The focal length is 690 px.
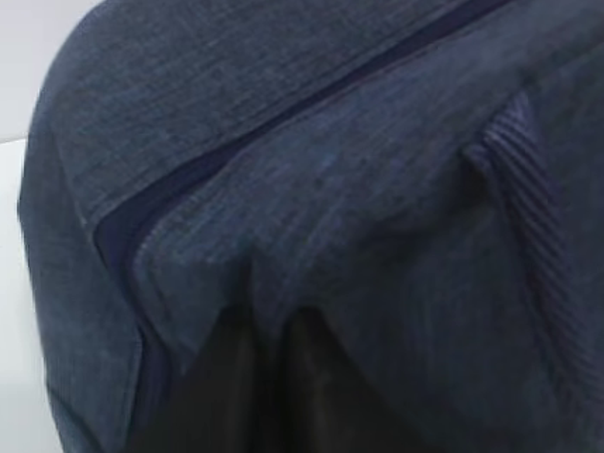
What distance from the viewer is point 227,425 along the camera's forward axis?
8.3 centimetres

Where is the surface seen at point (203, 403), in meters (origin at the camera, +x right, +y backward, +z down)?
(-0.012, -0.087, 0.022)

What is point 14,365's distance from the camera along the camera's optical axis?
0.290 meters

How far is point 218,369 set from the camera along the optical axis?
0.096 m

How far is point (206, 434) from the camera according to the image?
8.1 cm

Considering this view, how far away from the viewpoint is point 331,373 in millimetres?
95

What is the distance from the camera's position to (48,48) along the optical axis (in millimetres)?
427

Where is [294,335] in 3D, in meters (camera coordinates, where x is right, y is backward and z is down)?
(-0.001, -0.106, 0.016)

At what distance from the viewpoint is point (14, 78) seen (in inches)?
16.86

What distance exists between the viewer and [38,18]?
411 millimetres

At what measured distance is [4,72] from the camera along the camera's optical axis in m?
0.421
